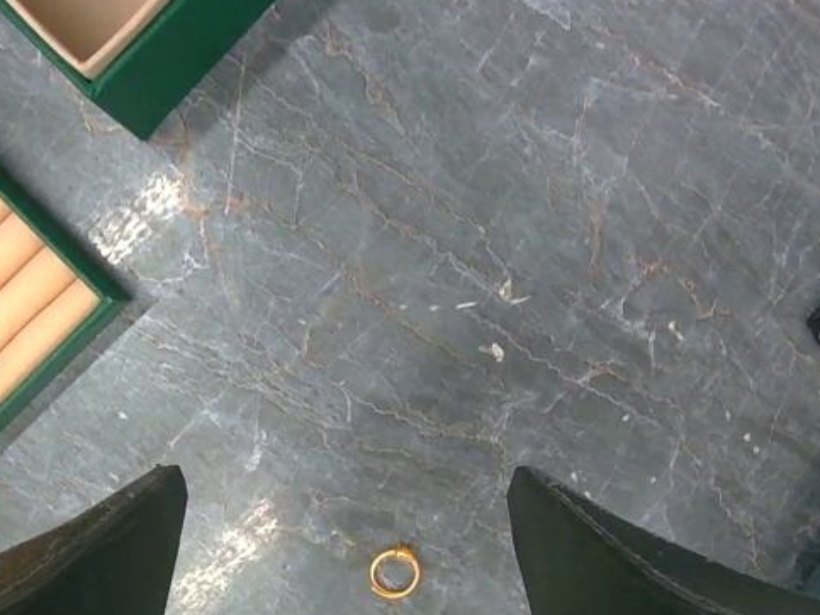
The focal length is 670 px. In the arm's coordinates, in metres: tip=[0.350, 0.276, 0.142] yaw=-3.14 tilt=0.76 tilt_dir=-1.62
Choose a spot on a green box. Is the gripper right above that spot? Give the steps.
Green box: at (199, 24)
Spot straight below the gripper: (331, 408)
Gap right in the image ≈ -0.044 m
Gap up in the image ≈ 0.134 m
Image right, in the arm's axes = (cos(yaw), sin(yaw)) = (cos(-3.14), sin(-3.14)) = (-1.000, -0.002)
Image up, in the arm's axes = (-sin(yaw), cos(yaw)) = (0.002, -1.000)
Move = gap right × image right + gap up × image up = -0.044 × (-1.000, -0.002) + 0.134 × (0.002, -1.000) = (0.044, -0.134) m
Goal = tip + move = (0.350, 0.276) + (0.044, -0.134) = (0.394, 0.142) m
Length of the move = √(0.044² + (-0.134)²) = 0.141 m
Lined up (within 0.02 m)? 0.141 ≥ 0.02, so no
